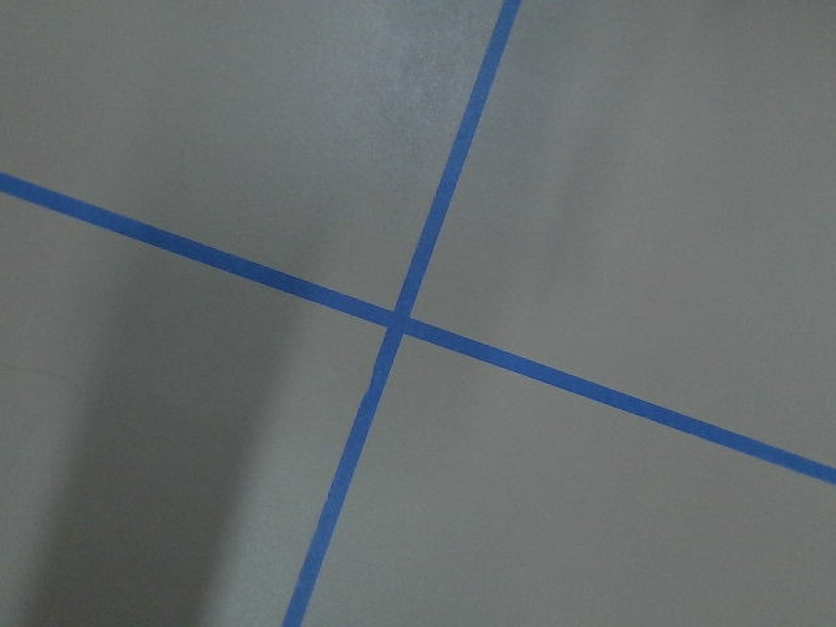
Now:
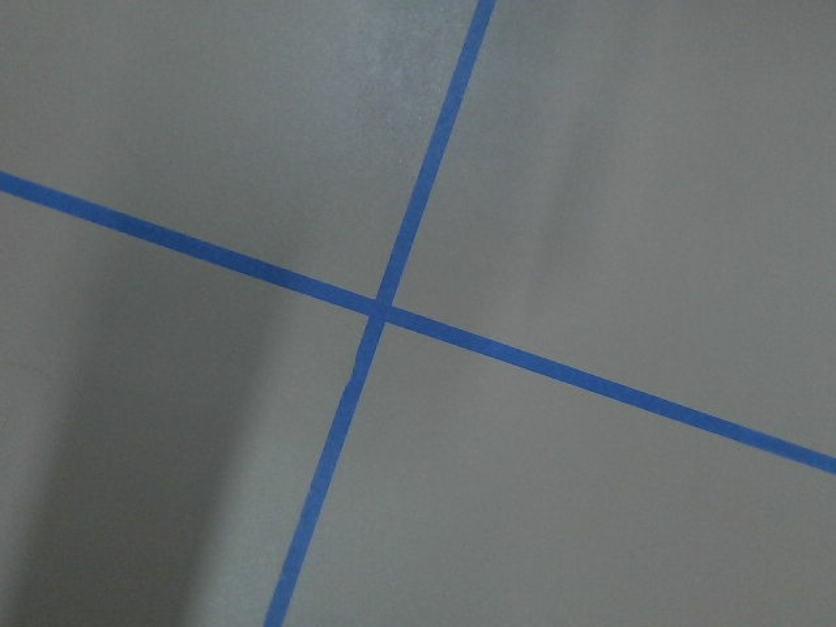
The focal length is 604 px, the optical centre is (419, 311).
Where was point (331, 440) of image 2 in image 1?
[348, 450]
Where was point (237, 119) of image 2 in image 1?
[260, 134]
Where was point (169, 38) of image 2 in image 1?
[195, 55]
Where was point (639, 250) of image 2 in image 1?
[654, 264]
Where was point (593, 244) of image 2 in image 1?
[608, 259]
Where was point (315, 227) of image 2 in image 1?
[335, 240]
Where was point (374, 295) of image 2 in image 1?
[392, 307]
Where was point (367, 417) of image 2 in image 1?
[384, 427]
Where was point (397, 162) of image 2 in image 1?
[416, 177]
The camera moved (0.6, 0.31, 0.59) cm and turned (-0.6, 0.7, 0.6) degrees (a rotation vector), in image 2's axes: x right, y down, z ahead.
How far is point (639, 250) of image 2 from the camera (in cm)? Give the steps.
Same point in image 1: (654, 264)
Lens distortion: small
Corrected for the turn = (654, 264) rotated by (0.6, -0.7, -0.6) degrees = (645, 255)
Parallax in x = 645 - 639 = 6 px, too small to triangulate
Estimated depth ~ 37.0 cm
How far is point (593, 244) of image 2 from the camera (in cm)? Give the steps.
Same point in image 1: (608, 259)
Lens distortion: small
Corrected for the turn = (608, 259) rotated by (0.6, -0.7, -0.6) degrees = (600, 251)
Parallax in x = 600 - 593 = 7 px, too small to triangulate
Estimated depth ~ 36.5 cm
